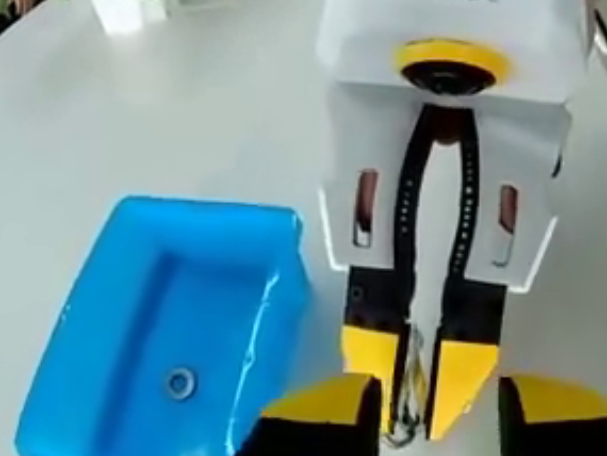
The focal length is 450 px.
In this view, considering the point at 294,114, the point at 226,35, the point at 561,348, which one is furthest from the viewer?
the point at 226,35

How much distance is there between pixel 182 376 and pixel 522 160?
8.04 inches

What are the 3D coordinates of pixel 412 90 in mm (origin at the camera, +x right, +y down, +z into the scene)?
(35, -46, 142)

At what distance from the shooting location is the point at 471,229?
0.465ft

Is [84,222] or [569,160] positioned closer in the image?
[569,160]

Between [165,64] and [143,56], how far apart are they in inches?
2.37

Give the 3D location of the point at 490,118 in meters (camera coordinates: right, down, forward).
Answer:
(0.061, -0.036, 0.135)

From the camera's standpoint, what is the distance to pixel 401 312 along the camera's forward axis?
0.496ft

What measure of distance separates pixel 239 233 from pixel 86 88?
39.3 cm

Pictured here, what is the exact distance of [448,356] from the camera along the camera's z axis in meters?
0.145

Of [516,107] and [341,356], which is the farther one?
[341,356]

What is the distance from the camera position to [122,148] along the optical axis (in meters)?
0.394

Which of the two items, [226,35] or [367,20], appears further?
[226,35]

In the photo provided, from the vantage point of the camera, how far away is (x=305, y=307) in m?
0.252

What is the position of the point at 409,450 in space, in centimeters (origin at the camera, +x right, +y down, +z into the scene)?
(4.3, 10.6, 18.9)

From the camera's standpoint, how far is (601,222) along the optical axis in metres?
0.239

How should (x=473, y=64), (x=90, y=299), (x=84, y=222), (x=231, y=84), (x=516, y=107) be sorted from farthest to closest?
1. (x=231, y=84)
2. (x=84, y=222)
3. (x=90, y=299)
4. (x=516, y=107)
5. (x=473, y=64)

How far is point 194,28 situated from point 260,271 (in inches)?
16.48

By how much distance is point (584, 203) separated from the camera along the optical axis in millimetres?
252

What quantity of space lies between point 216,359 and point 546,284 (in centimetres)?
19.0

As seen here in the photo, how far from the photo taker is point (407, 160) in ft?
0.491

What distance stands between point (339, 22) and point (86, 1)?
97.2 centimetres

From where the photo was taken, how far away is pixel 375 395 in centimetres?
11.3
